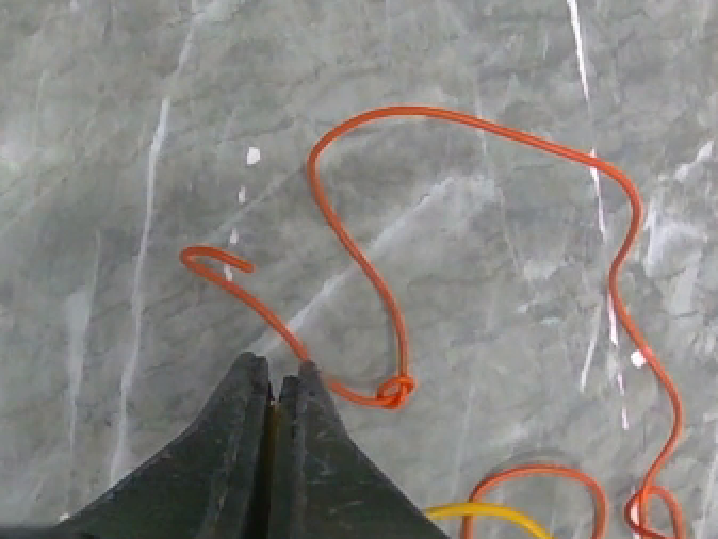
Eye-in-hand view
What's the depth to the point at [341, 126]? 234 mm.
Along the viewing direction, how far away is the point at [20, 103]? 203 mm.
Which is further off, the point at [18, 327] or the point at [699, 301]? The point at [699, 301].
